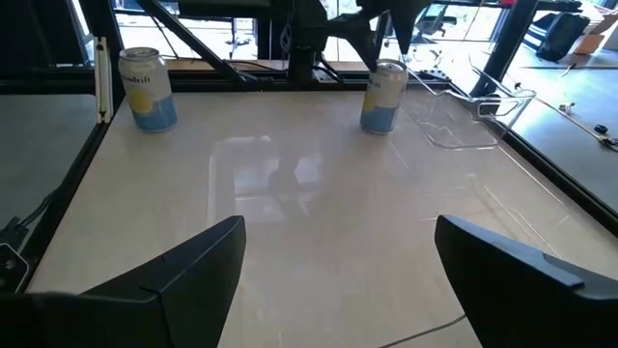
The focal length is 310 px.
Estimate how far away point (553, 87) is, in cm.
316.2
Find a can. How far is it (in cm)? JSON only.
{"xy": [142, 68], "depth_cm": 46.1}
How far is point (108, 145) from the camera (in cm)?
48.6
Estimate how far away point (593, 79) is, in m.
3.45
